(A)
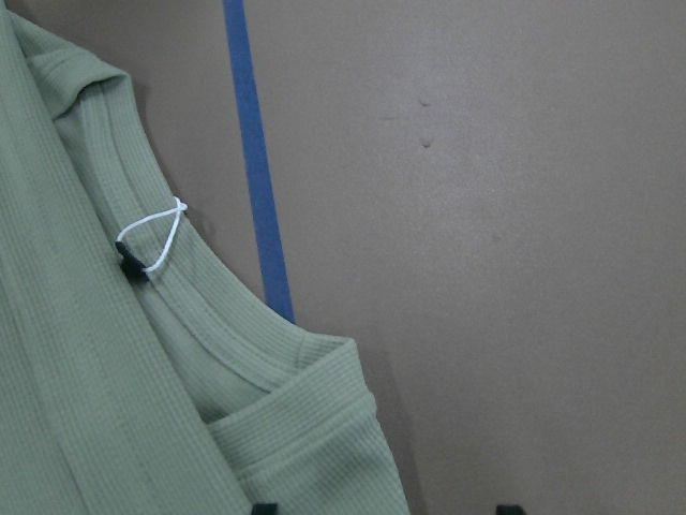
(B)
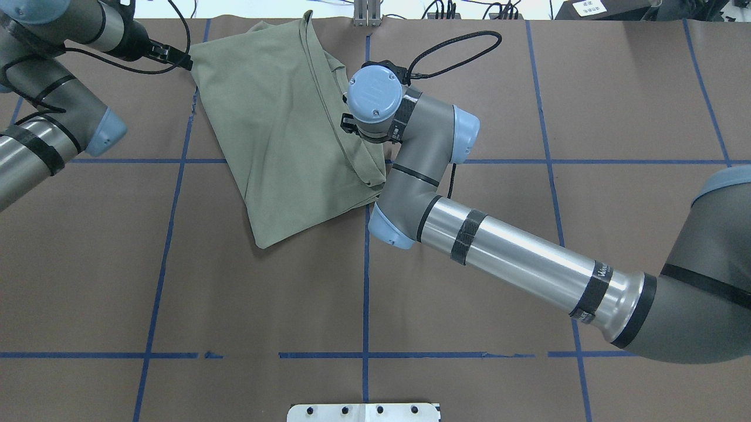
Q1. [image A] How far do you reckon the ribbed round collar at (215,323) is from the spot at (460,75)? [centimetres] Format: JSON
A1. {"result_cm": 15.3}

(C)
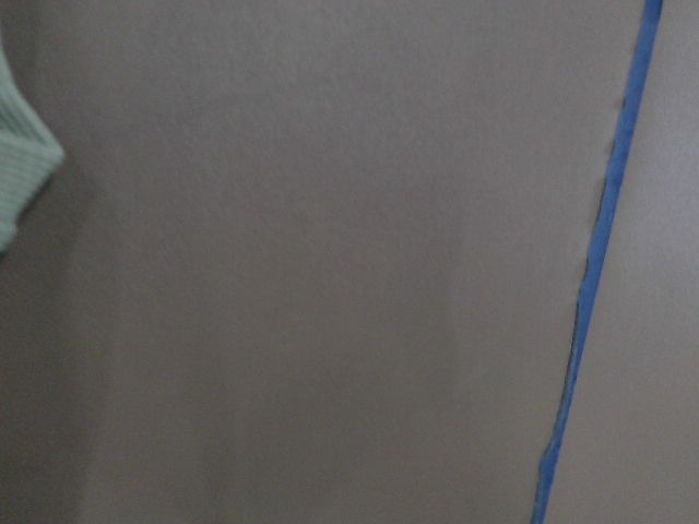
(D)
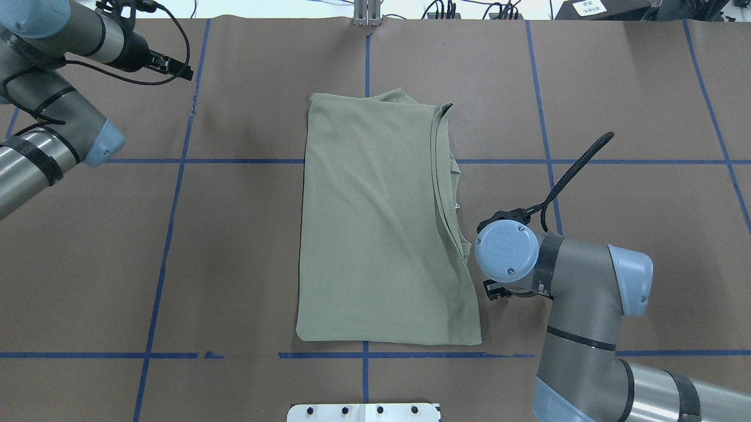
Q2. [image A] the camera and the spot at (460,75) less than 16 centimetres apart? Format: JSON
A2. {"result": false}

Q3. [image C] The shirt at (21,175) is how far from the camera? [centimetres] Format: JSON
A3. {"result_cm": 11.9}

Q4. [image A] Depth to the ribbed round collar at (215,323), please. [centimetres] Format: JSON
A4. {"result_cm": 19.2}

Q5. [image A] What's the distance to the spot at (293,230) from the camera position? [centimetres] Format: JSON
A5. {"result_cm": 20.4}

